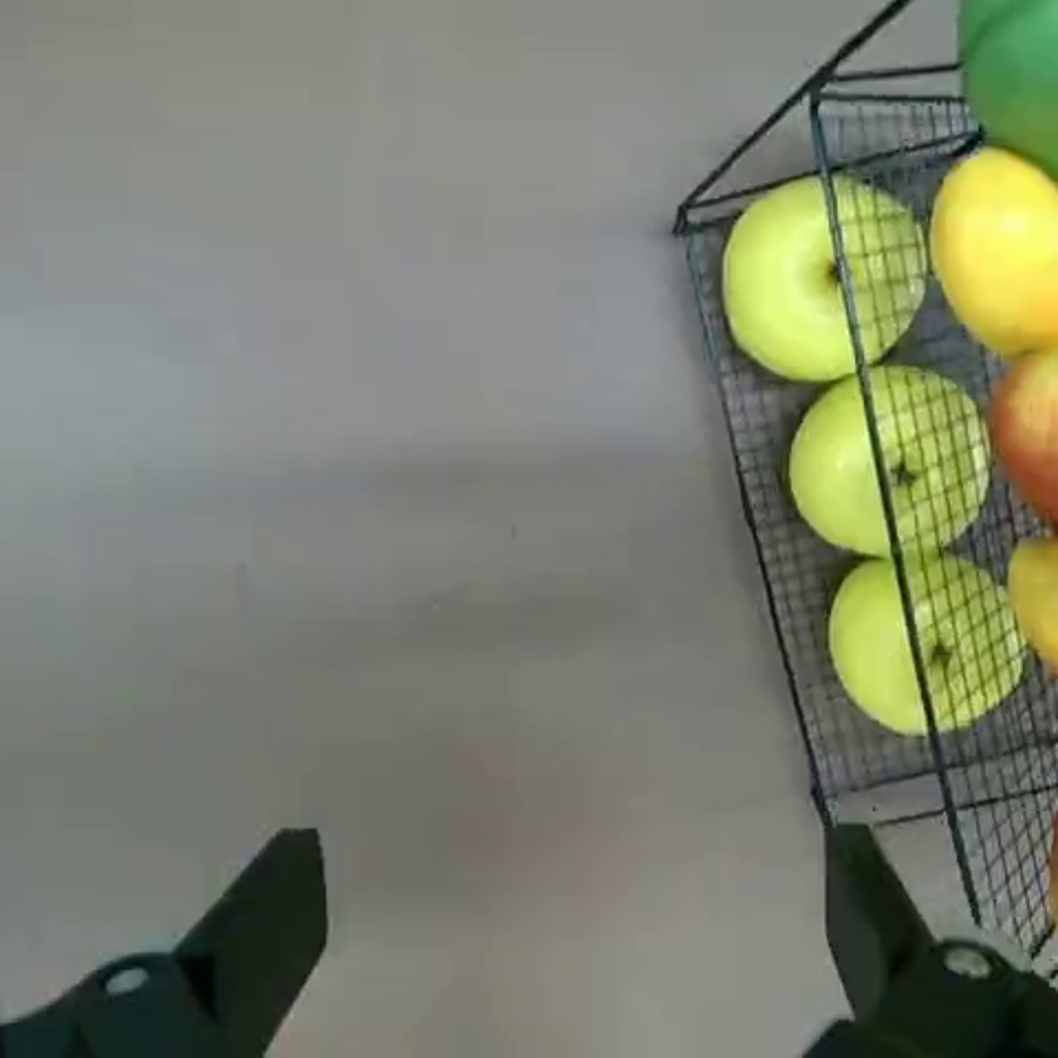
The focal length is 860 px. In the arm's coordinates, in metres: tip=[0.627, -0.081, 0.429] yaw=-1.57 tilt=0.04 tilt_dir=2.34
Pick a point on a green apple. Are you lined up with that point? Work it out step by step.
Green apple: at (785, 307)
Where the gripper would land: (637, 523)
Offset right in the image ≈ 0.081 m
Offset up in the image ≈ 0.127 m
Image right, in the arm's axes = (cos(yaw), sin(yaw)) = (cos(-1.57), sin(-1.57)) = (0.001, -1.000)
Image up, in the arm's axes = (-sin(yaw), cos(yaw)) = (1.000, 0.001)
Move = offset right × image right + offset up × image up = 0.081 × (0.001, -1.000) + 0.127 × (1.000, 0.001) = (0.127, -0.081) m
Target = tip + move = (0.627, -0.081) + (0.127, -0.081) = (0.754, -0.162) m
Distance to move = √(0.127² + (-0.081)²) = 0.151 m
Lined up (within 0.02 m)? 0.151 ≥ 0.02, so no
